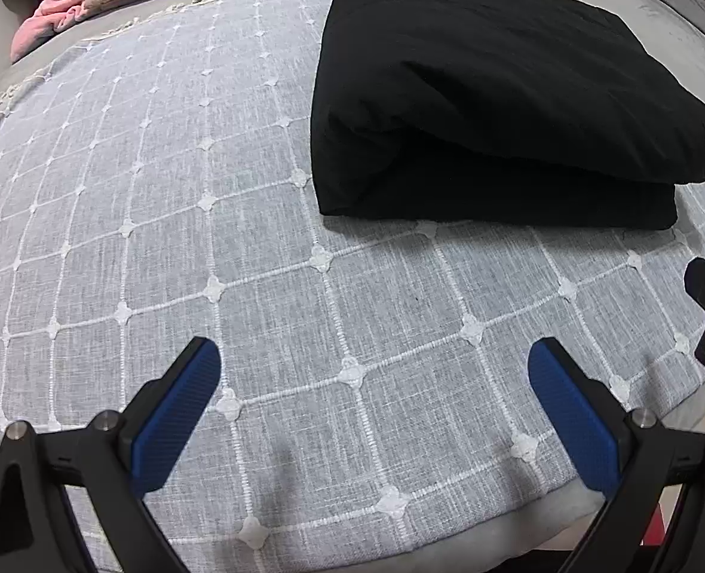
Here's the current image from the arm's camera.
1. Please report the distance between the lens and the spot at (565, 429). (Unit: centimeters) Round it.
Looks like 9 centimeters.
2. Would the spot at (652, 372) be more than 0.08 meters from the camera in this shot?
yes
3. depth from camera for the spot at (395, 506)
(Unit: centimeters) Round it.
The camera is 16 centimeters from the spot at (395, 506).
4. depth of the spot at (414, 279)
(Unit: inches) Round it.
That's 8 inches.
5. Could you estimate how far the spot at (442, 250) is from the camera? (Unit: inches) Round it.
I'd say 9 inches.
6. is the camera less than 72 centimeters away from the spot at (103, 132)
yes
